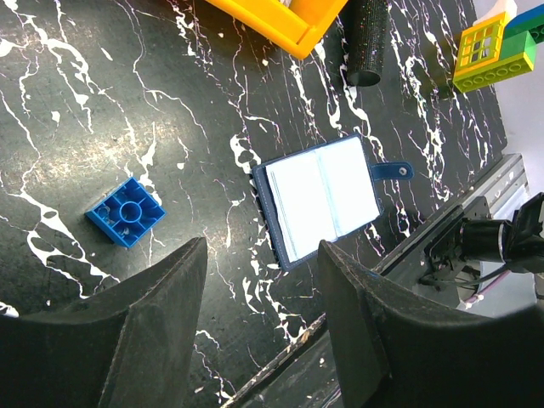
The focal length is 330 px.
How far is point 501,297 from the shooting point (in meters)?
0.596

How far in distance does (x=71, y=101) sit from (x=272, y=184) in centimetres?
17.0

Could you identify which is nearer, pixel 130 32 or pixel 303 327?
pixel 130 32

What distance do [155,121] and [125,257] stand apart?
0.348ft

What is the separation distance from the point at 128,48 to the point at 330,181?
219 millimetres

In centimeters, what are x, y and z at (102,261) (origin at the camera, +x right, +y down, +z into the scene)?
(-11.5, 3.8, 23.3)

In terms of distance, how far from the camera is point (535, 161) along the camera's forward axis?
64.8 cm

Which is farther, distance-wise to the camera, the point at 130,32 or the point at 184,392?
the point at 130,32

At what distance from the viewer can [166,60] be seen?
0.266 m

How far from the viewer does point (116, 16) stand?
246 millimetres

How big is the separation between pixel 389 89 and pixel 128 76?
0.327 meters

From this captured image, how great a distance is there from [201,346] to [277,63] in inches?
10.66

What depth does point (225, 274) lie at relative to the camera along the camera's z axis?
287mm

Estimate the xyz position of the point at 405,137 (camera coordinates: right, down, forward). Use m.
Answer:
(0.188, -0.094, 0.447)

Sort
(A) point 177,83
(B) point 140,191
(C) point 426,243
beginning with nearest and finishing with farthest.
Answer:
(B) point 140,191
(A) point 177,83
(C) point 426,243

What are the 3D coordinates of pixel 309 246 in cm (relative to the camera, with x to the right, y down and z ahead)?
(4.4, 4.0, 33.2)

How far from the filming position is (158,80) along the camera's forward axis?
0.262 metres

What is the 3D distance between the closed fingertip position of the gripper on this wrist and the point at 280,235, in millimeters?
168

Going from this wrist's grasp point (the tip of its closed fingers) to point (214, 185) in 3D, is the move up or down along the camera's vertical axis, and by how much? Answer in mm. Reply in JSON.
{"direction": "up", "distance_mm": 36}

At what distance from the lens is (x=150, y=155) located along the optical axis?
0.839 feet

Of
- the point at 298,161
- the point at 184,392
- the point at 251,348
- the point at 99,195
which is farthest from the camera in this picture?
the point at 298,161

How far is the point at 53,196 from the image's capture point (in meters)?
0.219

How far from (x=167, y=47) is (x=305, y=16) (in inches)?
5.25

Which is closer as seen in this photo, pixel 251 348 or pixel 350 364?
pixel 350 364

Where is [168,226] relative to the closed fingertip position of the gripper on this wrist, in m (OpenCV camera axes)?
(-0.074, -0.003, 0.112)

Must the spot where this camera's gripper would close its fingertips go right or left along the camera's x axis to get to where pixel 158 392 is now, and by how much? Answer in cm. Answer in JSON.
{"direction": "left", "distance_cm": 2.5}

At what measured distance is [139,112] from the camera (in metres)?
0.253
